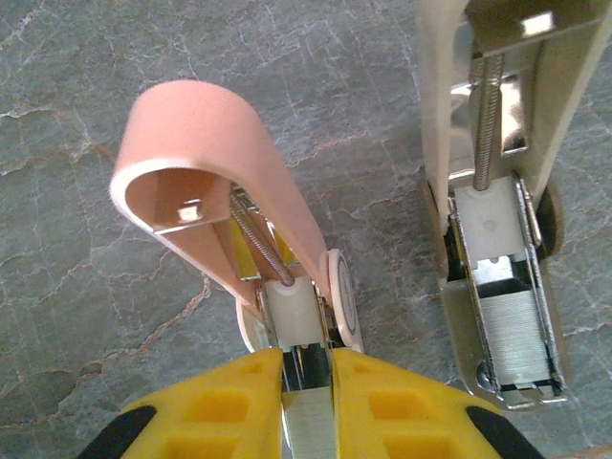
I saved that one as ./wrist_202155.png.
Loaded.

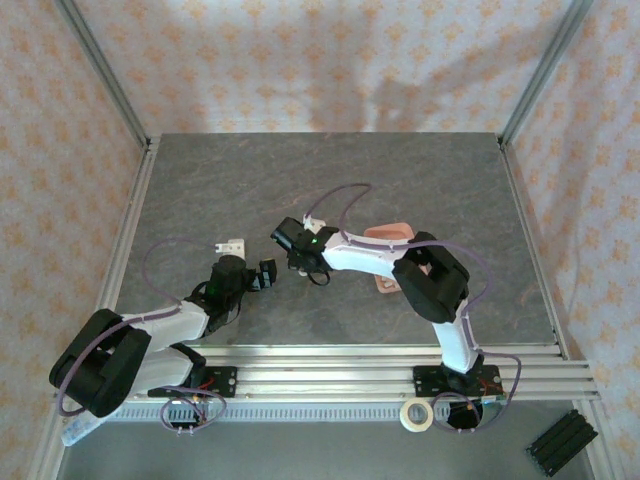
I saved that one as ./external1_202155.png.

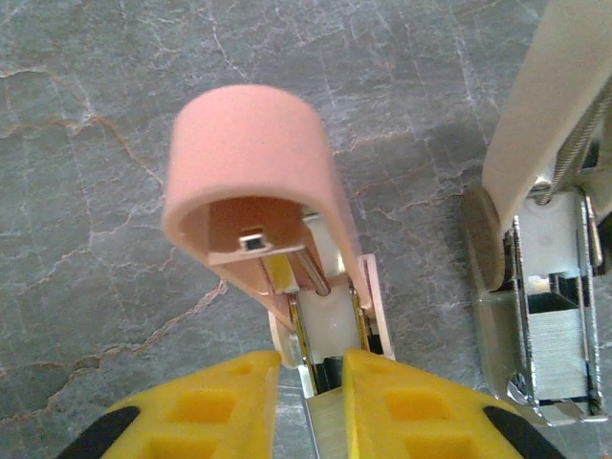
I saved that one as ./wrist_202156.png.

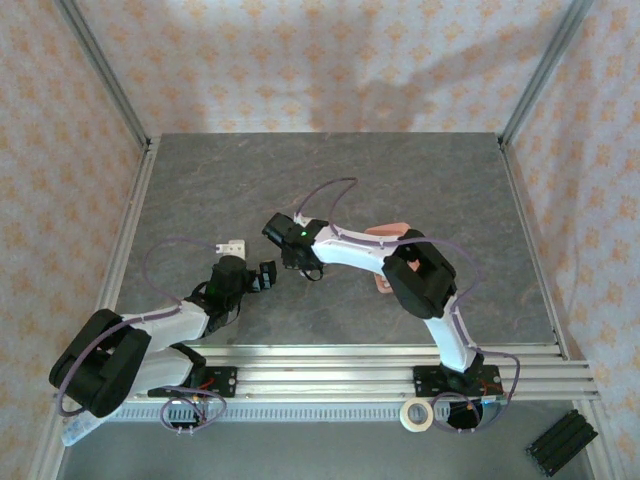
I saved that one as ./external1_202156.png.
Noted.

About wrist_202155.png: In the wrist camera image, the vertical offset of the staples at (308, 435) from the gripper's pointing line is 14 mm down.
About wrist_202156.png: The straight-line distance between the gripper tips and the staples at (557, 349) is 59 mm.
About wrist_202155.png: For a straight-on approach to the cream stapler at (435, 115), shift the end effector 20 mm to the right and 62 mm up.
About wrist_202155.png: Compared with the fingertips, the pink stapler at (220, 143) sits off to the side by 13 mm to the left.
